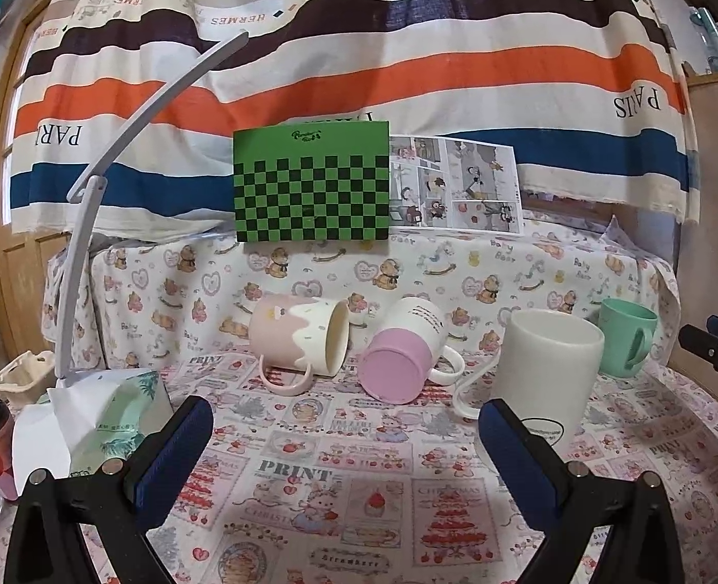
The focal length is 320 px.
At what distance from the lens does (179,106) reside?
1.053 feet

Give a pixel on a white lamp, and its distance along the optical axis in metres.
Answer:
[84, 253], 0.213 metres

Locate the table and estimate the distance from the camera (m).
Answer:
[345, 479], 0.193 m

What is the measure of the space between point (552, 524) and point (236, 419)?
0.261 meters

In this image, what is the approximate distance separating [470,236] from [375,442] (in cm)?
27.4

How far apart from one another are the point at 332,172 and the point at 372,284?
0.139 meters

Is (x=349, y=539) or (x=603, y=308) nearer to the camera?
(x=349, y=539)

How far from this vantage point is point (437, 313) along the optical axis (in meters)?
0.338

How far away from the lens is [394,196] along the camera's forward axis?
444mm

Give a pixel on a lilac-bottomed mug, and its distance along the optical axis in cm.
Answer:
[404, 358], 26.3 cm

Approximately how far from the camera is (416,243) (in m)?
0.361

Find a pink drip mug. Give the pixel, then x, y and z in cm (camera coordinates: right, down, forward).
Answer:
(294,335), at (-6.3, 4.2, 30.2)

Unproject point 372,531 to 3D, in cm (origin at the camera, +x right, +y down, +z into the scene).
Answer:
(1.0, 14.2, 14.8)

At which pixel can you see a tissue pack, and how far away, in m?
[109, 422], 0.141 m

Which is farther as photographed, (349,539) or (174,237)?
(174,237)

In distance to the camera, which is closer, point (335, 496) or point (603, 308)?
point (335, 496)

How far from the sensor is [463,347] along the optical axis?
39.6 centimetres

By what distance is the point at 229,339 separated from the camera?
388mm

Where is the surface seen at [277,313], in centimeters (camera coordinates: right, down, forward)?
(-8.3, 2.1, 31.5)

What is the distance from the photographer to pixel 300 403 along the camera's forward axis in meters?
0.283

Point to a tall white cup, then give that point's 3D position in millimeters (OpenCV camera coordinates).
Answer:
(548, 371), at (115, 46, 161)

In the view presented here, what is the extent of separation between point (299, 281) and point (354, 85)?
0.304 metres

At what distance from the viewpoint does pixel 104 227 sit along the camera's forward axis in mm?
340
